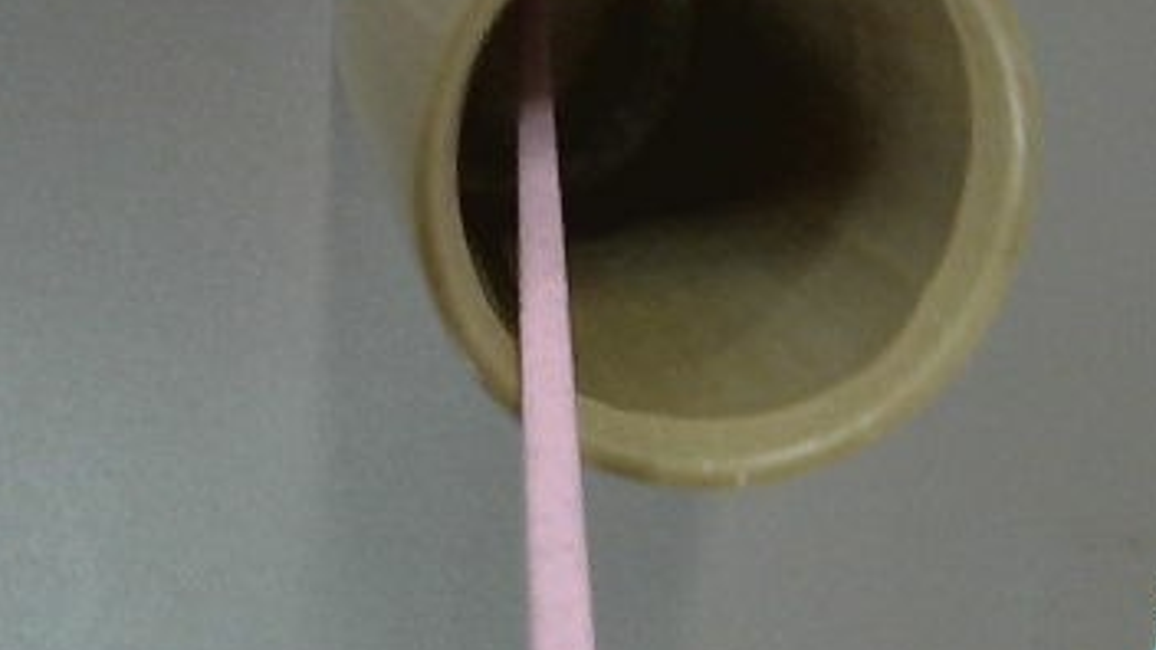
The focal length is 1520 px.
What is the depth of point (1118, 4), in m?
0.338
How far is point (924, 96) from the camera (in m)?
0.224
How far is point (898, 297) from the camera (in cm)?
21.6
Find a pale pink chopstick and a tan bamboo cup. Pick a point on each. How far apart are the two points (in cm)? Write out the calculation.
Pale pink chopstick: at (556, 480), depth: about 16.8 cm
Tan bamboo cup: at (934, 320), depth: about 21.0 cm
Offset across the image: about 5.7 cm
Depth offset = 21.0 - 16.8 = 4.2 cm
Total distance = sqrt(offset across the image^2 + depth offset^2) = sqrt(5.7^2 + 4.2^2) = 7.1 cm
